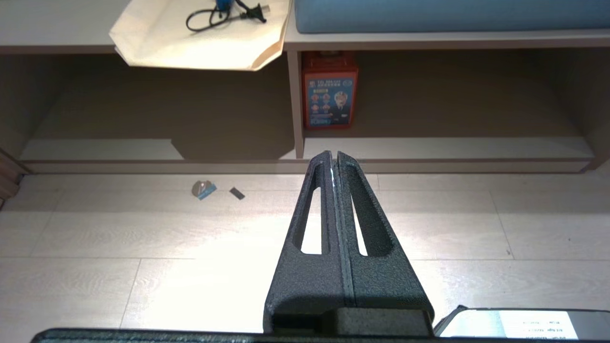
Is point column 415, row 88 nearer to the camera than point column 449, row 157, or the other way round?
Point column 449, row 157.
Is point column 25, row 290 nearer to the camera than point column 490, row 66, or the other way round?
Point column 25, row 290.
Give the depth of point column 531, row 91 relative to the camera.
946 millimetres.
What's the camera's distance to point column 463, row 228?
801 millimetres.
